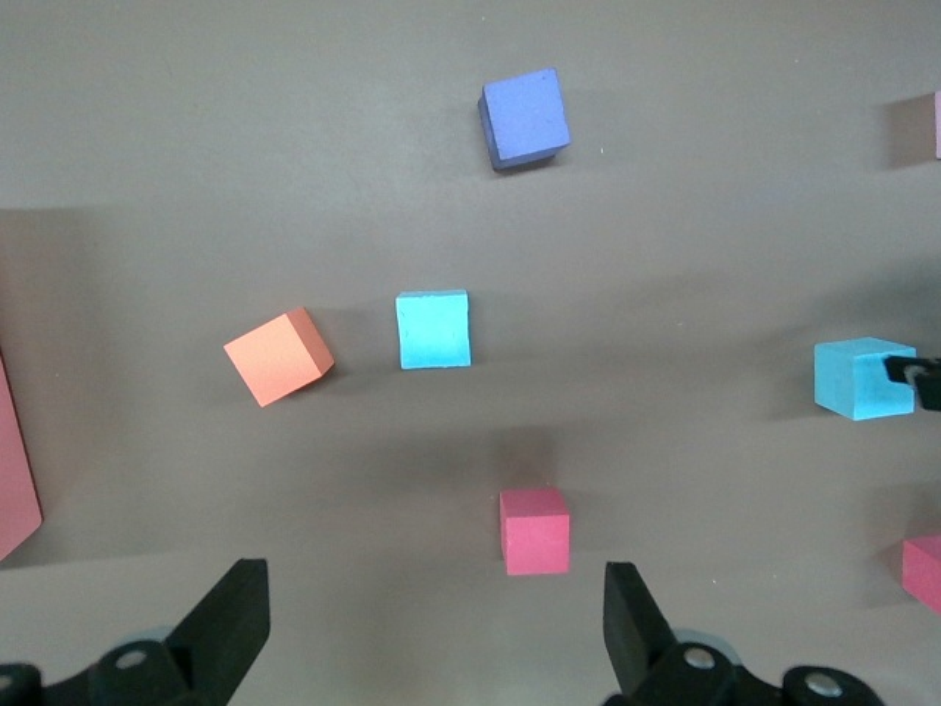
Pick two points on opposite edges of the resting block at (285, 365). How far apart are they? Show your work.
Actual size ≈ 5.9 cm
Endpoints: (263, 325), (298, 389)
Apparent size = √((298 - 263)² + (389 - 325)²) = 73 px
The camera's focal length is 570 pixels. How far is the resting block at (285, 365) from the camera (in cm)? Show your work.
Distance = focal length · actual size / apparent size = 570 · 5.9 / 73 = 46.1 cm
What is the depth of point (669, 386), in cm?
56.1
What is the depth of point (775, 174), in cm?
52.4
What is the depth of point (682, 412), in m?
0.568
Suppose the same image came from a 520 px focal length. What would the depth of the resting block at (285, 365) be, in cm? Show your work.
Distance = focal length · actual size / apparent size = 520 · 5.9 / 73 = 42.0 cm
